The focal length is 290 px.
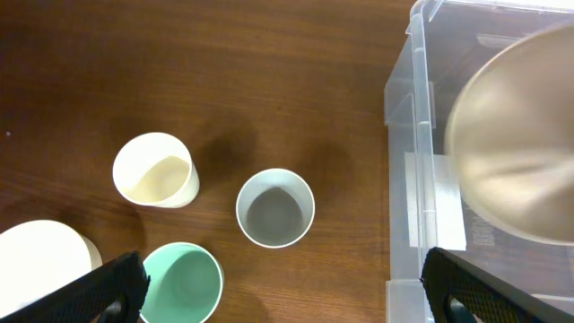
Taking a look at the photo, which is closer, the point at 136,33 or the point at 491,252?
the point at 491,252

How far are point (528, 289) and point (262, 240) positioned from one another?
0.33 m

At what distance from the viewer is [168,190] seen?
363 millimetres

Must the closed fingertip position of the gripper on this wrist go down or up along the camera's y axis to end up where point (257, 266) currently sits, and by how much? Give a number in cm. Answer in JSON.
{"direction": "down", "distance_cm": 9.1}

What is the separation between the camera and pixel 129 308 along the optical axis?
8.5 centimetres

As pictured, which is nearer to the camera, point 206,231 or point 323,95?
point 206,231

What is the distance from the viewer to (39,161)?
37.5 cm

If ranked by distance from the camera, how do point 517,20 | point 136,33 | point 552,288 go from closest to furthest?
point 517,20, point 552,288, point 136,33

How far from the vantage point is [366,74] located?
0.44 metres

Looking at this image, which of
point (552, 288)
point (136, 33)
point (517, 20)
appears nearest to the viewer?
point (517, 20)

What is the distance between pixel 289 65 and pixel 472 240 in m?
0.34

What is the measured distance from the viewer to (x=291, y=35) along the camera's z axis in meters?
0.46

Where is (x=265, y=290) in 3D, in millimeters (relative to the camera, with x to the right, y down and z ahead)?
(-27, 149, 339)

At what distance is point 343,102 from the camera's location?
422mm

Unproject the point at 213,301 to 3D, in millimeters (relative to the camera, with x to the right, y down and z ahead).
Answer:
(-80, 147, 306)

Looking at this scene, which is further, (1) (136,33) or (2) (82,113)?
(1) (136,33)

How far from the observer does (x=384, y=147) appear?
1.321 ft

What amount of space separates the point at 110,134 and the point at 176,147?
0.464ft

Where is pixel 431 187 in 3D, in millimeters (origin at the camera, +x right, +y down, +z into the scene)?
(122, 21, 247)

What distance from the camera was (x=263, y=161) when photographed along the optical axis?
0.39 meters

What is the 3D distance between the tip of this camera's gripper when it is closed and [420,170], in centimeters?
20.6

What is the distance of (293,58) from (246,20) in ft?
0.34

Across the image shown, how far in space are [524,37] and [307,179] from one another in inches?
11.89

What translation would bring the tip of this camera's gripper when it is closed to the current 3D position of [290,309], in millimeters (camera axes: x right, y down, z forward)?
(3, 136, 238)

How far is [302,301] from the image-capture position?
337 mm

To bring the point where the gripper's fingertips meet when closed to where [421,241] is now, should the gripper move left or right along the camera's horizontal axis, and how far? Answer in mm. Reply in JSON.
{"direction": "right", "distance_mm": 115}

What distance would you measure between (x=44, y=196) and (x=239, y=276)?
10.45 inches
